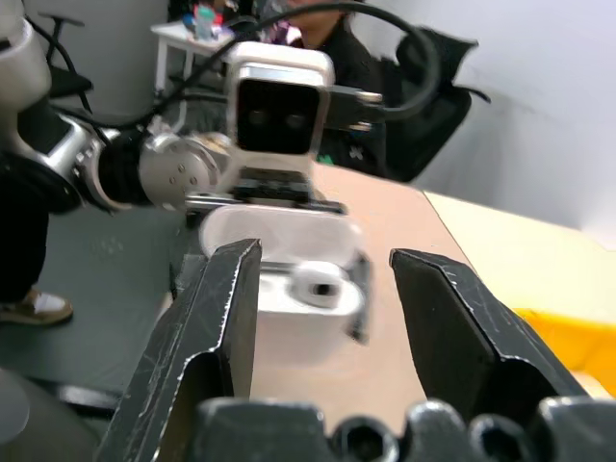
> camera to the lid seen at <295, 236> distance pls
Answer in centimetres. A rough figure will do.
13
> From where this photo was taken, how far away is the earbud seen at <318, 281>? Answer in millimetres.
117
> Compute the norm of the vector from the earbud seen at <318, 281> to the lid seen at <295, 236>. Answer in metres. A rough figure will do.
0.02
